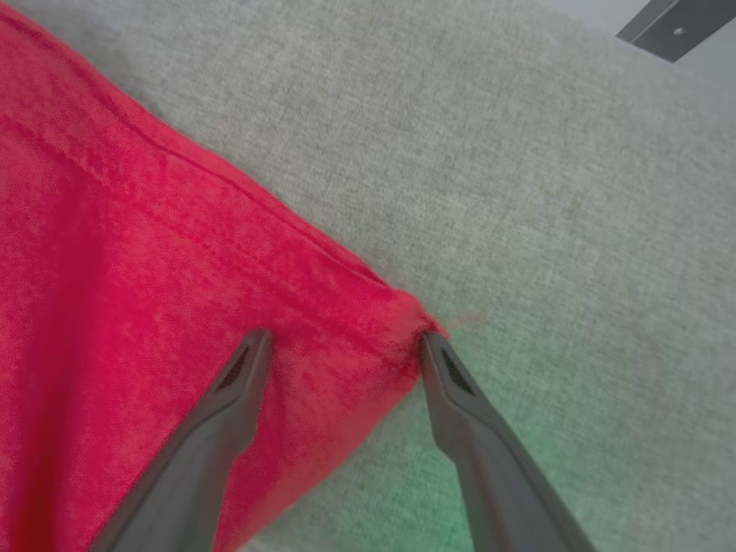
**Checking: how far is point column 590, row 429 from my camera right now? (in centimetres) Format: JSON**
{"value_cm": 11.9}

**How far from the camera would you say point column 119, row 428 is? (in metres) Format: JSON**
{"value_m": 0.095}

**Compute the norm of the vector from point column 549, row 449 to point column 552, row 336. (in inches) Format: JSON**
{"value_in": 1.3}

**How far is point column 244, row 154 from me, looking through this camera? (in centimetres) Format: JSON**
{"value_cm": 11.0}

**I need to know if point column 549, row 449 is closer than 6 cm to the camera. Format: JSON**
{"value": false}

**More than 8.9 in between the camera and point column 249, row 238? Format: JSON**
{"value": false}

